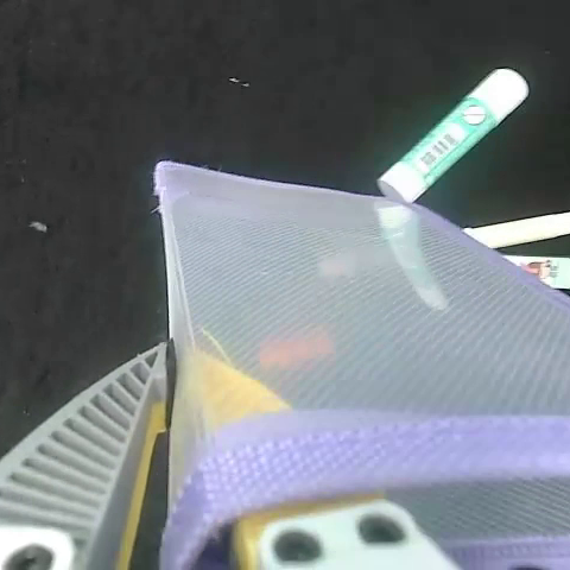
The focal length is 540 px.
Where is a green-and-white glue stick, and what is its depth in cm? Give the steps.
Location: (504, 89)
Opposite edges: (391, 196), (519, 75)
Size in pixels = √((519 − 391)² + (196 − 75)²) = 176 px
Actual size ≈ 8.7 cm
Distance from the camera = focal length × actual size / size in pixels = 540 × 8.7 / 176 = 26.7 cm
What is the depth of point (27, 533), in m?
0.07
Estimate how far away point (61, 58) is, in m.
0.26
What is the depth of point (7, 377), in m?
0.28
